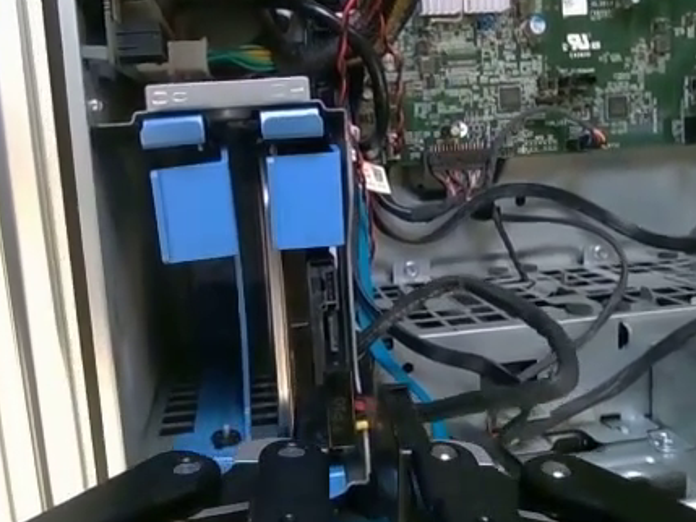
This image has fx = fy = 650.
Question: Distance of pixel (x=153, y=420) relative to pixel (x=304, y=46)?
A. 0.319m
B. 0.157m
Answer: B. 0.157m

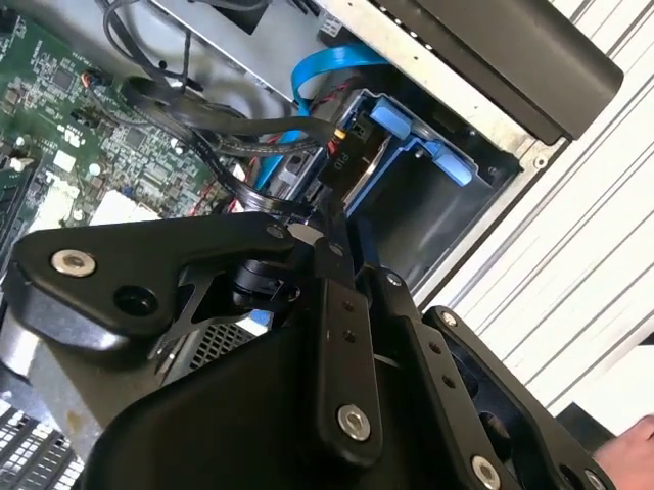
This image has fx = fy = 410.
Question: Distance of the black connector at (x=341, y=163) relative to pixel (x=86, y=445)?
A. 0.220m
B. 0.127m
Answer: B. 0.127m

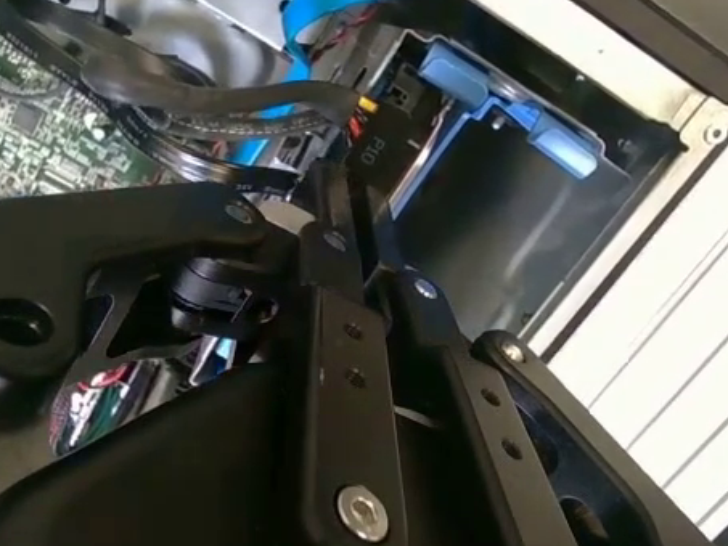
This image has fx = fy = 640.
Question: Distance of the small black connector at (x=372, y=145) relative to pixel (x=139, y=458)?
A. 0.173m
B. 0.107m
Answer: B. 0.107m

